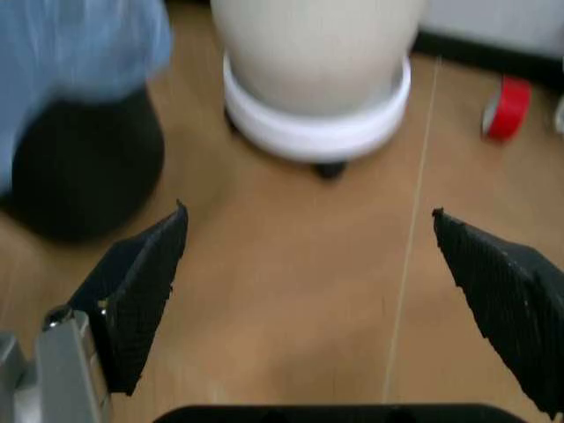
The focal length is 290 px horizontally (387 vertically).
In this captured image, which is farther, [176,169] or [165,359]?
[176,169]

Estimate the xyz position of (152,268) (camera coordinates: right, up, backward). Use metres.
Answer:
(-0.040, -0.013, -0.091)

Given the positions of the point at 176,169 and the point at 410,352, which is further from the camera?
the point at 176,169

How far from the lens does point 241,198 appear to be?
1.770 feet

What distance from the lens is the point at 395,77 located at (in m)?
0.56

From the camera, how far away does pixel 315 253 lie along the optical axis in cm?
47.4

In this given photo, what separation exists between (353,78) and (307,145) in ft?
0.37

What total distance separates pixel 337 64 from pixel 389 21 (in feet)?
0.28

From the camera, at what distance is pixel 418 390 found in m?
0.36

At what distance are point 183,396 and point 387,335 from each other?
28.3cm

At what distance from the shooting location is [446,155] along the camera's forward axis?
59.5 centimetres

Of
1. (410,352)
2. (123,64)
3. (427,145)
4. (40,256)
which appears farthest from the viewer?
(427,145)

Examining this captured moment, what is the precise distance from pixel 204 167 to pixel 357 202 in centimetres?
31.0

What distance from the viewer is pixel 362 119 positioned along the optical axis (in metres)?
0.49

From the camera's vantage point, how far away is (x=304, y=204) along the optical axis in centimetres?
53.2

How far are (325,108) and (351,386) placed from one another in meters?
0.32

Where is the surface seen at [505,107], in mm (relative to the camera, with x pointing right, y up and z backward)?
(460, 162, -571)

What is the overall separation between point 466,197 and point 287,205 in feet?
1.11

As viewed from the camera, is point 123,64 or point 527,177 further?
point 527,177

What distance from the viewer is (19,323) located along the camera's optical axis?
0.42 m

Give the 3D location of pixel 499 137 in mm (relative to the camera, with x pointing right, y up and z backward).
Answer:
(476, 122, -607)

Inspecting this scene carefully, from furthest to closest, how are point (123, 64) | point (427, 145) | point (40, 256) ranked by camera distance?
point (427, 145) > point (40, 256) > point (123, 64)

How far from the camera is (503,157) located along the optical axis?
59.0 cm
